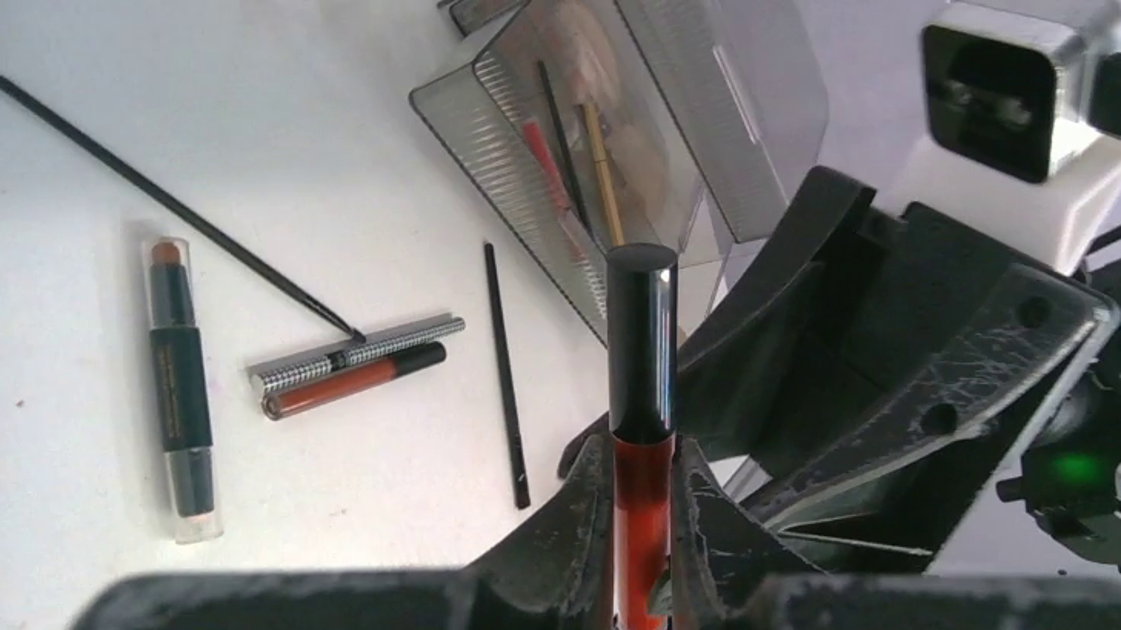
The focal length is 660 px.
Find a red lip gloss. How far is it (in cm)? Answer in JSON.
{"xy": [641, 265], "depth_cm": 11.6}
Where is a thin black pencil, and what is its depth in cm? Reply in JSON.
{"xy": [31, 103], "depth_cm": 23.7}
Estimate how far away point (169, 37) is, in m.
0.282
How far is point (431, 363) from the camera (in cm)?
37.3
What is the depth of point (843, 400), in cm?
20.4
